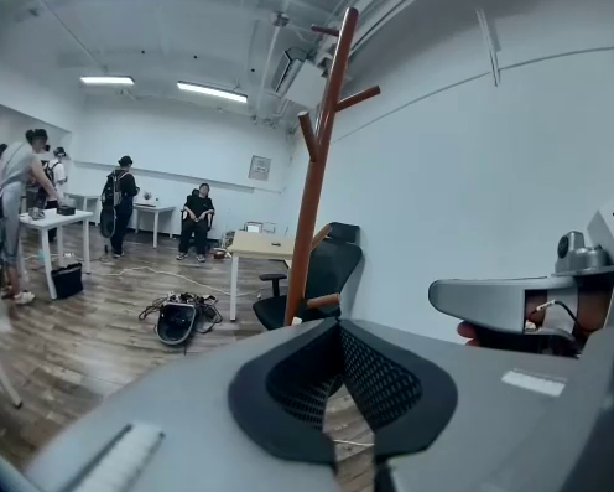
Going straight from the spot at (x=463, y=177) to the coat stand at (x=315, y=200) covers 35.9 in.
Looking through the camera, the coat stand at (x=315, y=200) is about 12.6 in away.
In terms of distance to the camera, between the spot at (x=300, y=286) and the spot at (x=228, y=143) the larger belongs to the spot at (x=228, y=143).
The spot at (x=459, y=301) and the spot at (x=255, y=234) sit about 96.0 in from each other.
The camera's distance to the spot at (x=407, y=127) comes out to 42.3 in.
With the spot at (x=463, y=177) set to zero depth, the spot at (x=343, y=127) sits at 52.6 in.
